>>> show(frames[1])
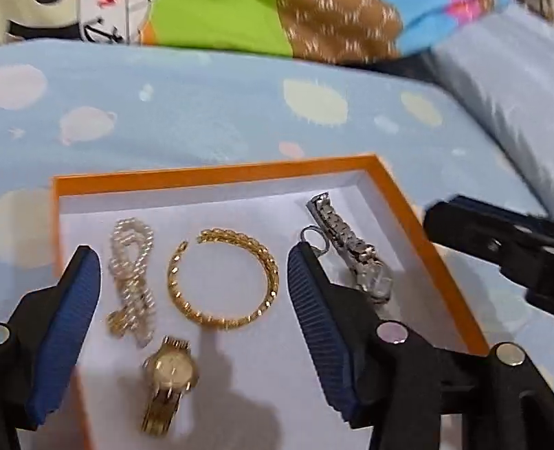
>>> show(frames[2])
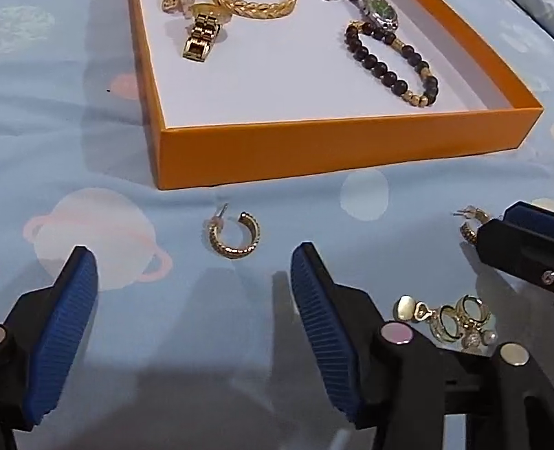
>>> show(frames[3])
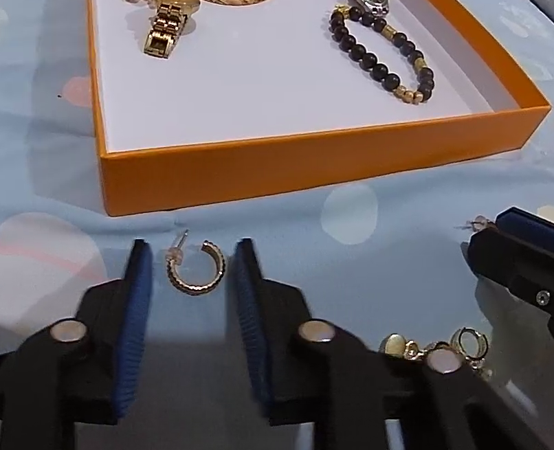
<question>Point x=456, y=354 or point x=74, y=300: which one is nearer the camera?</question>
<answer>Point x=456, y=354</answer>
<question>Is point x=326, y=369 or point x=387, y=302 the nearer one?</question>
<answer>Point x=326, y=369</answer>
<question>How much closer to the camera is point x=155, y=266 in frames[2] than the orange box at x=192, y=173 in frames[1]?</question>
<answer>8.6 centimeters</answer>
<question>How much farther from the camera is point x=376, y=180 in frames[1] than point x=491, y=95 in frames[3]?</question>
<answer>7.5 centimeters</answer>
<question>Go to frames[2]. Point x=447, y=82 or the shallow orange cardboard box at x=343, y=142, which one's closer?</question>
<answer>The shallow orange cardboard box at x=343, y=142</answer>
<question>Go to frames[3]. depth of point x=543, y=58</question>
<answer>28.1 centimeters</answer>
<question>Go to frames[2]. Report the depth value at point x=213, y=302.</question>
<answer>13.6 centimeters</answer>
